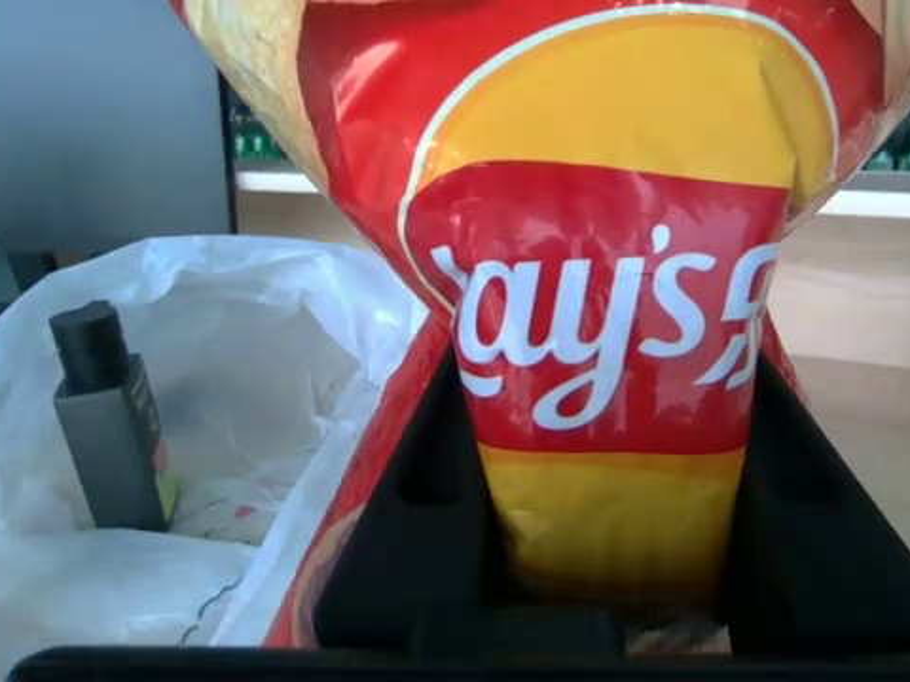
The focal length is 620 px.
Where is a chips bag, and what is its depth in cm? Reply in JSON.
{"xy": [609, 360], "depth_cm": 6.8}
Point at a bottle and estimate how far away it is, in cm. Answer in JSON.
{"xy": [110, 427], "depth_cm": 36.2}
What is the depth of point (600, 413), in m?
0.070
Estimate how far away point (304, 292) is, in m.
0.472
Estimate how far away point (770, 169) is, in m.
0.065
